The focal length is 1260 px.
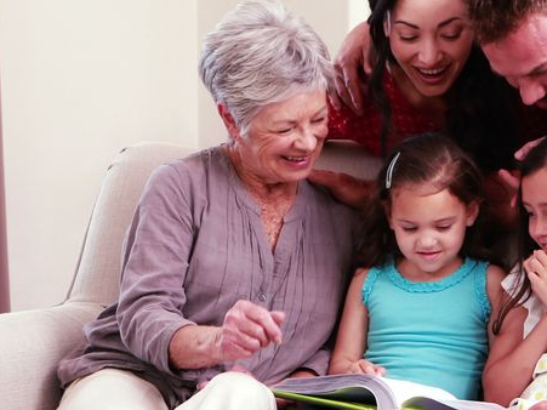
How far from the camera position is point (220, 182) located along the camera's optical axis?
2.39m

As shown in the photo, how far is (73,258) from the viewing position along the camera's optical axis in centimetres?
390

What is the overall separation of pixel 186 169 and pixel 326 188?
0.30 m

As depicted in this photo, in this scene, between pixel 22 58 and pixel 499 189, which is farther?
pixel 22 58

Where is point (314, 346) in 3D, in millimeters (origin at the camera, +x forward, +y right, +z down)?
(2364, 77, 263)

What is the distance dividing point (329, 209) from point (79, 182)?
1.57 metres

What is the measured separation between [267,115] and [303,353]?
0.45m

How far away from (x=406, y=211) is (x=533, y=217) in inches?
9.2

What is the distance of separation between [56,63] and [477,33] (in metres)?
1.96

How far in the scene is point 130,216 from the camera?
2629 mm

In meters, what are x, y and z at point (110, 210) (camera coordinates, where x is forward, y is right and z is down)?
(2.63, -0.33, 0.01)

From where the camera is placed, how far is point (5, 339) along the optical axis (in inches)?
90.0

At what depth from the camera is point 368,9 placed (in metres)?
3.89

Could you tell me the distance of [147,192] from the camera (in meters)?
2.37

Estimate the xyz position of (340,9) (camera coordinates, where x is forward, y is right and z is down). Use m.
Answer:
(3.83, 0.20, -0.60)

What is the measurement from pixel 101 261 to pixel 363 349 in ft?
1.97

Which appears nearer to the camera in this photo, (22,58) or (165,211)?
(165,211)

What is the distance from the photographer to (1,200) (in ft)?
11.5

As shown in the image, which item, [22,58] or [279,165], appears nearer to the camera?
[279,165]

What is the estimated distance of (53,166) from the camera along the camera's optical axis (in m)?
3.81

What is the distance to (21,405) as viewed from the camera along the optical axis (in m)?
2.27
